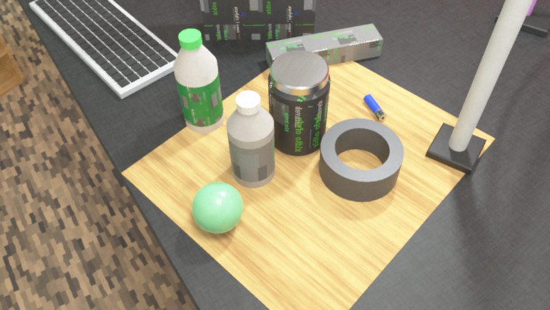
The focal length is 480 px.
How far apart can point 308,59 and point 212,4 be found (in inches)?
11.14

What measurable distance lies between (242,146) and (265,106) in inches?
7.44

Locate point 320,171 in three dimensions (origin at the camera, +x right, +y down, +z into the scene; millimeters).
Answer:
(65, 23, 693)

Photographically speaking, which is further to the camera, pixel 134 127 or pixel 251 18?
pixel 251 18

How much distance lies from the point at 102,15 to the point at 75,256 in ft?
2.772

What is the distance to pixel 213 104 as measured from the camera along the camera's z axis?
2.354ft

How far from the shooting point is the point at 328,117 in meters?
0.772

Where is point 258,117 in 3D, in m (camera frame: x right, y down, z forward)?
(-0.021, -0.047, 0.603)

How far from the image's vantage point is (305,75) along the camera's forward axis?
629 mm

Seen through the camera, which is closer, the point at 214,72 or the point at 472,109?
the point at 472,109

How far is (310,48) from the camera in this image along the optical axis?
0.823 metres

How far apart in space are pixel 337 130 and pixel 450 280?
24.7 centimetres

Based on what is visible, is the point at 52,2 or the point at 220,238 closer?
the point at 220,238

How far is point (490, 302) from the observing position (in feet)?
1.892

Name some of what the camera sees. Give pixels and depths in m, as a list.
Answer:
- jar [299, 101]: 0.629 m
- ball [217, 207]: 0.595 m
- bottle [251, 141]: 0.609 m
- box [333, 45]: 0.829 m

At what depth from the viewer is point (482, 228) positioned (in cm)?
64.1

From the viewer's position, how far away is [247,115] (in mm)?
598

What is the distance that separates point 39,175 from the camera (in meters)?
1.678
